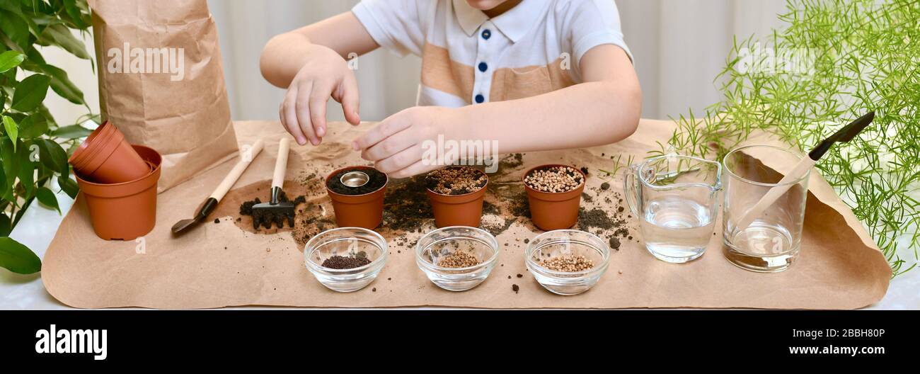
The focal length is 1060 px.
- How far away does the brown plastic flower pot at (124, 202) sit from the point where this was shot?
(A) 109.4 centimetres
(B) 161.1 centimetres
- A
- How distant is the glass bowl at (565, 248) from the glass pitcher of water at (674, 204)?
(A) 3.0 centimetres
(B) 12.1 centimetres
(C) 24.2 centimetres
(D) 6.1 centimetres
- B
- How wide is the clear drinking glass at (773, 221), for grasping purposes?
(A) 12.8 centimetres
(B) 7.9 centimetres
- B
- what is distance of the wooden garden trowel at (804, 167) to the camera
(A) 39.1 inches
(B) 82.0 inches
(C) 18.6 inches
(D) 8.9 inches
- A
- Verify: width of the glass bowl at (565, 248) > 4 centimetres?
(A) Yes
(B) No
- A
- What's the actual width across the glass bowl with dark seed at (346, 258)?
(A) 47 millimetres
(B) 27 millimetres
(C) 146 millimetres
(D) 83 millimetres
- D
